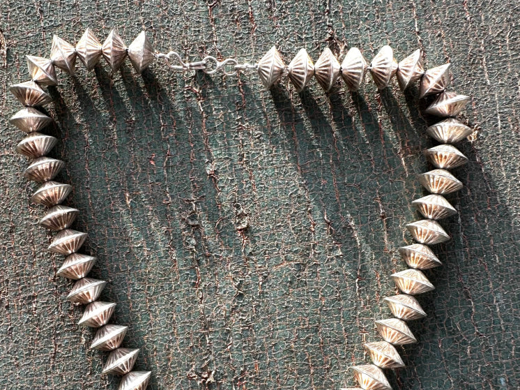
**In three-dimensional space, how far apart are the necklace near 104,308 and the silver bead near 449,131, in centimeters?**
Around 12 centimetres.

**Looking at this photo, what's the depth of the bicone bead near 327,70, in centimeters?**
Around 27 centimetres.

